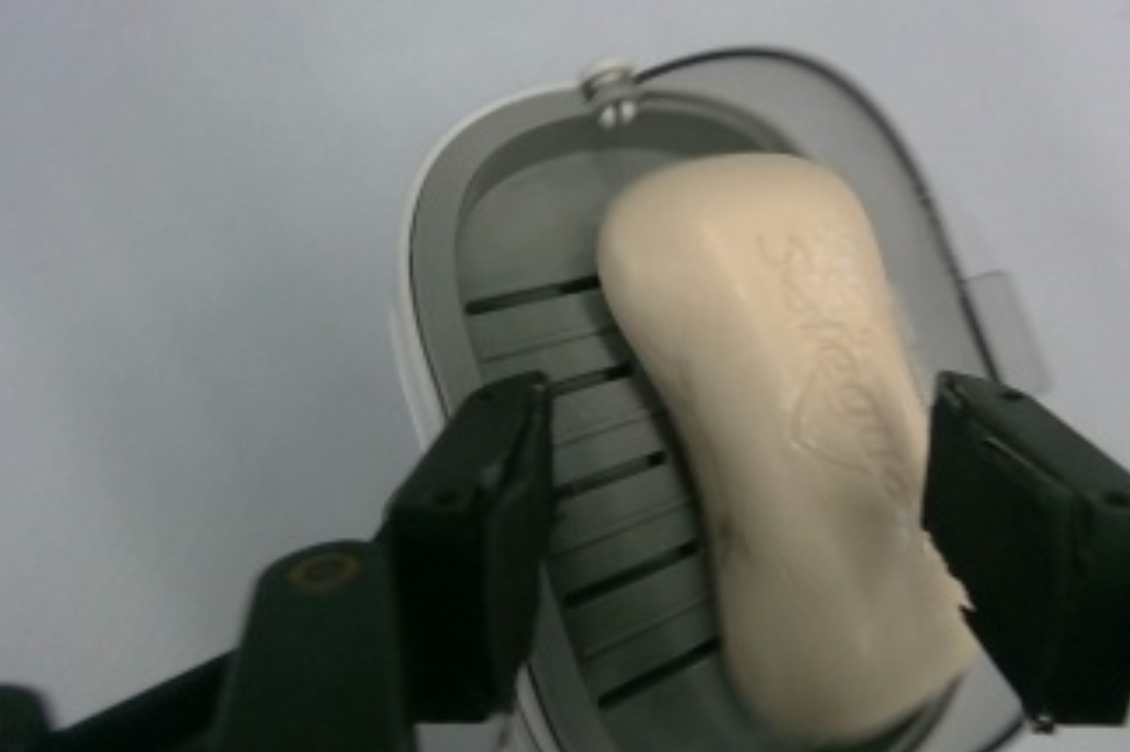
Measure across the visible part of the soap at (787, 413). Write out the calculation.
True size ≈ 9.1 cm
Edges: (705, 160), (888, 726)
Size in the image = √((888 - 705)² + (726 - 160)²) = 595 px
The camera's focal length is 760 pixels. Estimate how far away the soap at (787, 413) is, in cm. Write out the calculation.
Distance = focal length × true size / size in the image = 760 × 9.1 / 595 = 11.6 cm
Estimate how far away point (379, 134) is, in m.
0.174
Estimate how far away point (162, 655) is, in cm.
15.5
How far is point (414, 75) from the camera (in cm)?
17.7
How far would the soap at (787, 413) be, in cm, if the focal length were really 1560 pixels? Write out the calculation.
Distance = focal length × true size / size in the image = 1560 × 9.1 / 595 = 23.9 cm
